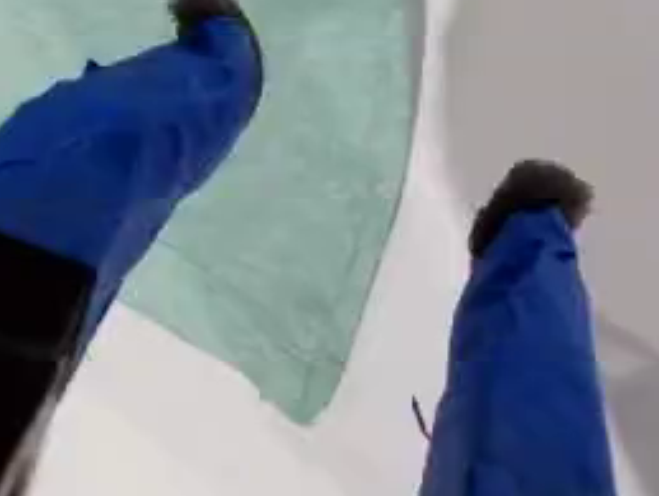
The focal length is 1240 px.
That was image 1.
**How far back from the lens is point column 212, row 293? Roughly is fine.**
33 cm.

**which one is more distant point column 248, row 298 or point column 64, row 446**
Point column 64, row 446.

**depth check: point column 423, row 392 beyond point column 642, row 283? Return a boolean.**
True

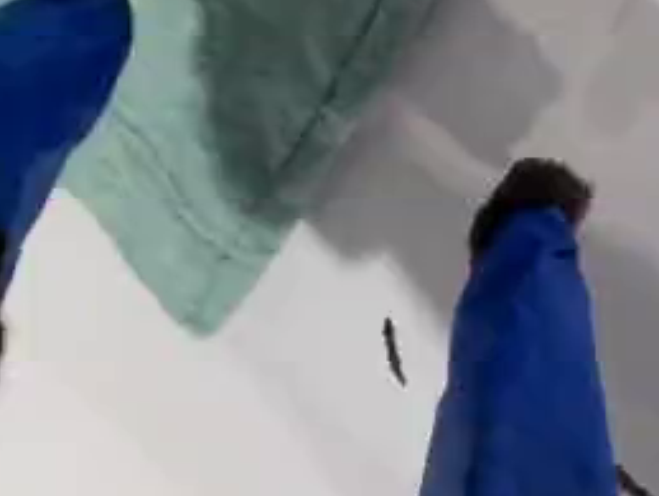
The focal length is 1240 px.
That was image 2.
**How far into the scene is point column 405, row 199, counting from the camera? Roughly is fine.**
17 cm.

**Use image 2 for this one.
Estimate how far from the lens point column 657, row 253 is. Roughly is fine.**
15 cm.

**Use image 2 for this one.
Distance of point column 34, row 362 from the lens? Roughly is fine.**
23 cm.

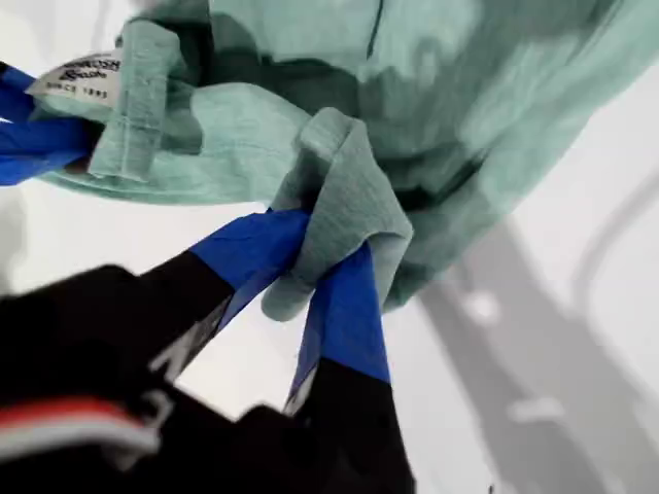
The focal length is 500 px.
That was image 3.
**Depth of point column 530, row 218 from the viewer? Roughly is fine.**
19 cm.

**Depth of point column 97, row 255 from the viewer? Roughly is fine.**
35 cm.

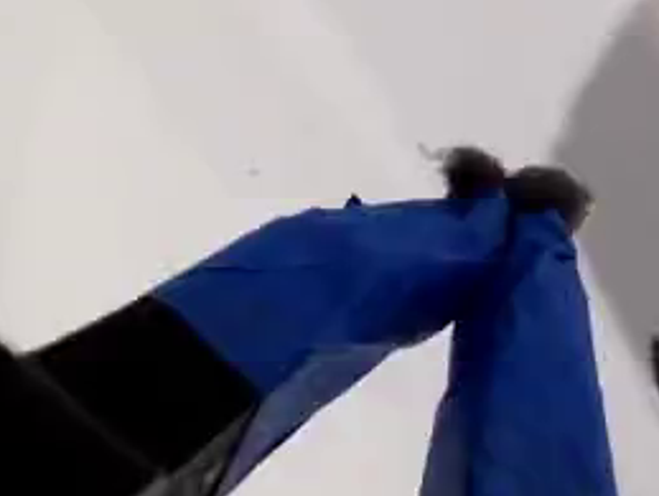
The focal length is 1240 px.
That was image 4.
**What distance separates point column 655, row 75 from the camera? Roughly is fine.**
21 cm.

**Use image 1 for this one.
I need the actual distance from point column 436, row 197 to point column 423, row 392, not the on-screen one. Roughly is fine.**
5 cm.

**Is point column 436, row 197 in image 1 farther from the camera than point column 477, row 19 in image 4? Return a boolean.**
True

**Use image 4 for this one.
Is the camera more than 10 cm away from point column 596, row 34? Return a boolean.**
True

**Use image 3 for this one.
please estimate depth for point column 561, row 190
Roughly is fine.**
18 cm.

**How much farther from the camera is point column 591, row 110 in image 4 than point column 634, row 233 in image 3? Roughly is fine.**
5 cm.

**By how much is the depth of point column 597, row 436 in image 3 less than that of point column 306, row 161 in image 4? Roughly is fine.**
8 cm.

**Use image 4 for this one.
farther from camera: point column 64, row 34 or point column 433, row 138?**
Point column 64, row 34.

